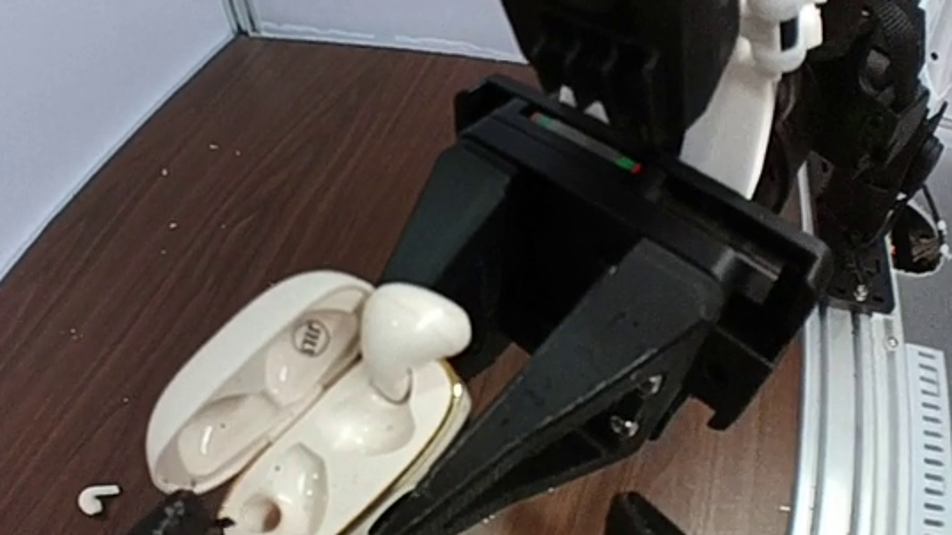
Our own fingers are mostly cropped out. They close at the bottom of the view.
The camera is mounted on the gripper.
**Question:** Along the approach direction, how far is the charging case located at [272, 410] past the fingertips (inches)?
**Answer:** 0.9 inches

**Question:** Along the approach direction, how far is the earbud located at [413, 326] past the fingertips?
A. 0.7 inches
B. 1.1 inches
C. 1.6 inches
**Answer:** B

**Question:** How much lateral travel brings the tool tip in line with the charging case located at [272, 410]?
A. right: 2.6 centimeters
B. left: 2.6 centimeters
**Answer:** B

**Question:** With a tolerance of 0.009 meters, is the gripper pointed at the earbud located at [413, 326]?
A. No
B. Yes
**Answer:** A

